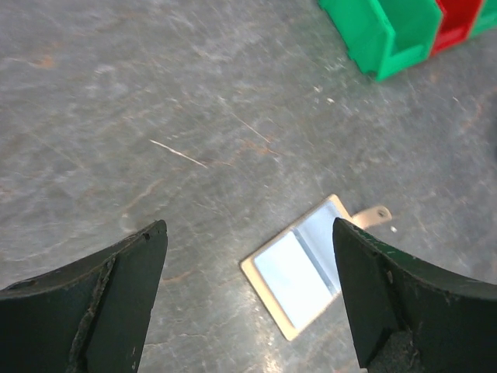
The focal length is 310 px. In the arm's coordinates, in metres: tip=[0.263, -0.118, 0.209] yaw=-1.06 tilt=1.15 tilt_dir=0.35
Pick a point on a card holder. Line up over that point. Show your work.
Card holder: at (299, 268)
Spot straight below the gripper: (193, 249)
Error right in the picture: about 0.124 m
Error up in the picture: about -0.020 m
Picture right, in the arm's axes = (cos(yaw), sin(yaw)) = (cos(-1.06), sin(-1.06)) = (0.489, -0.872)
Picture up, in the arm's axes = (-sin(yaw), cos(yaw)) = (0.872, 0.489)
Move = error right * picture right + error up * picture up = 0.124 * (0.489, -0.872) + (-0.020) * (0.872, 0.489) = (0.043, -0.118) m
Goal = tip + move = (0.263, -0.118) + (0.043, -0.118) = (0.306, -0.236) m
Distance to move = sqrt(0.043^2 + (-0.118)^2) = 0.126 m
Lined up already (within 0.02 m)? 0.126 >= 0.02, so no
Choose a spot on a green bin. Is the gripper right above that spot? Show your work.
Green bin: at (384, 31)
Spot straight below the gripper: (193, 249)
Error right in the picture: about 0.226 m
Error up in the picture: about 0.279 m
Picture right, in the arm's axes = (cos(yaw), sin(yaw)) = (cos(-1.06), sin(-1.06)) = (0.489, -0.872)
Picture up, in the arm's axes = (-sin(yaw), cos(yaw)) = (0.872, 0.489)
Move = error right * picture right + error up * picture up = 0.226 * (0.489, -0.872) + 0.279 * (0.872, 0.489) = (0.354, -0.061) m
Goal = tip + move = (0.263, -0.118) + (0.354, -0.061) = (0.617, -0.179) m
Distance to move = sqrt(0.354^2 + (-0.061)^2) = 0.359 m
Lined up (within 0.02 m)? 0.359 >= 0.02, so no
